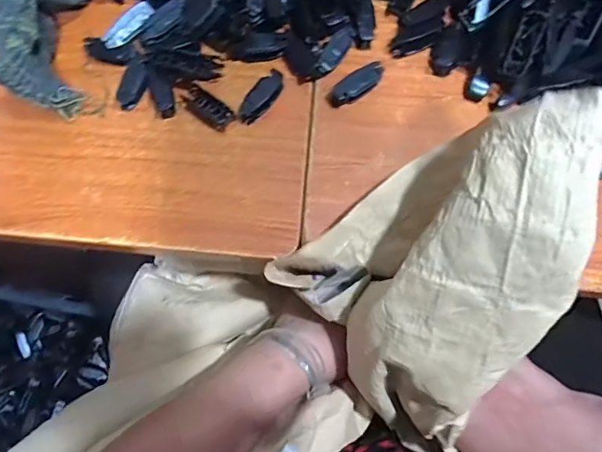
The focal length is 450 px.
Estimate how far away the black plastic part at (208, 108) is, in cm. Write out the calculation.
Endpoints: (183, 85), (233, 120)
Actual span ≈ 5.2 cm
Span in the image = √((233 − 183)² + (120 − 85)²) = 61 px
Depth = focal length × actual span ÷ span in the image = 450 × 5.2 ÷ 61 = 38.4 cm
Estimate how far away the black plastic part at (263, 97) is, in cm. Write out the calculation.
Endpoints: (281, 73), (240, 122)
Actual span ≈ 5.3 cm
Span in the image = √((281 − 240)² + (122 − 73)²) = 64 px
Depth = focal length × actual span ÷ span in the image = 450 × 5.3 ÷ 64 = 37.3 cm
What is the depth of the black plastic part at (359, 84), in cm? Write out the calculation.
Endpoints: (329, 103), (382, 65)
Actual span ≈ 5.5 cm
Span in the image = √((382 − 329)² + (103 − 65)²) = 65 px
Depth = focal length × actual span ÷ span in the image = 450 × 5.5 ÷ 65 = 38.1 cm
